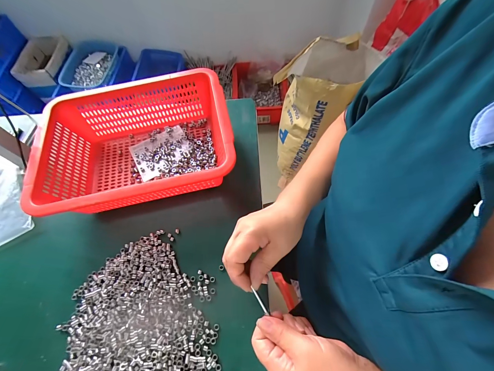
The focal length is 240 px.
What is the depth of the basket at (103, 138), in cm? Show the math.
Edge pixels: (23, 178), (234, 137)
Physical size ≈ 36.8 cm
Size in pixels = √((234 - 23)² + (178 - 137)²) = 215 px
Depth = focal length · physical size / size in pixels = 240 · 36.8 / 215 = 41.1 cm
